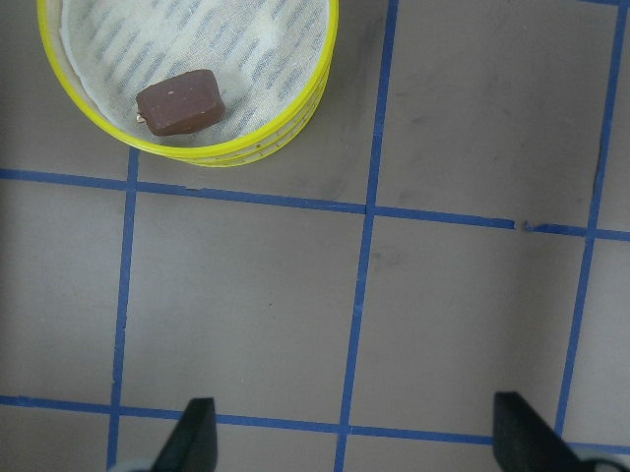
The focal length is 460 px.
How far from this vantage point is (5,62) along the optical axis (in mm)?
448

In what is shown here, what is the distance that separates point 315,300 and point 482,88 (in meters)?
0.277

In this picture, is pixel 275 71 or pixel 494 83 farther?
pixel 494 83

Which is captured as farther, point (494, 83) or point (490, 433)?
point (490, 433)

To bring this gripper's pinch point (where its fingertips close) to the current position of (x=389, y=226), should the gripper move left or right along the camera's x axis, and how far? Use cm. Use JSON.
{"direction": "right", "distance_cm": 6.3}

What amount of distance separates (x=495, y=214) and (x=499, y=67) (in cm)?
15.0

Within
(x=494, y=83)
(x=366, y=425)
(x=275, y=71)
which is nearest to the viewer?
(x=275, y=71)

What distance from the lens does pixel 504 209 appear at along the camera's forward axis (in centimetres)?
47.9

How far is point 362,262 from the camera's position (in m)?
0.479

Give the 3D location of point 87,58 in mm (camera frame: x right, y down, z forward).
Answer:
(-185, -143, 368)

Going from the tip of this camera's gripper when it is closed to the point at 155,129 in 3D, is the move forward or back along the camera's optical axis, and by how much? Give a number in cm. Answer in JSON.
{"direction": "forward", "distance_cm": 20.5}

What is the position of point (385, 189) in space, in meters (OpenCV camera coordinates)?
(0.070, -0.048, 0.472)

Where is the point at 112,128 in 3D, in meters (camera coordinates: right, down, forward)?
(-0.155, -0.082, 0.348)

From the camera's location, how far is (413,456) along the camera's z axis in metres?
0.502

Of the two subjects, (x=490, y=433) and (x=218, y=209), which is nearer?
(x=218, y=209)

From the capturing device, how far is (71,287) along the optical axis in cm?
47.2

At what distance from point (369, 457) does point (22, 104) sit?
1.687ft

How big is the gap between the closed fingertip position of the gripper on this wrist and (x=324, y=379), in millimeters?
343

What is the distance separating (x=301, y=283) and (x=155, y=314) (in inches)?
6.14

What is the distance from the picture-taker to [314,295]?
48.1 cm

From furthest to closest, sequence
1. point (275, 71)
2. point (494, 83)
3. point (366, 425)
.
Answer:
point (366, 425) → point (494, 83) → point (275, 71)

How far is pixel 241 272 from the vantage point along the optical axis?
47.6cm

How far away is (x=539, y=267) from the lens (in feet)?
1.595

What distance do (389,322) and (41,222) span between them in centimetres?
37.2

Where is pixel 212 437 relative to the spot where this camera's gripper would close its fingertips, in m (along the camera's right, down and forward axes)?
(-0.044, 0.005, -0.019)

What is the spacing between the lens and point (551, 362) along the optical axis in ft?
1.629

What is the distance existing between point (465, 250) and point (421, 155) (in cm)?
10.9
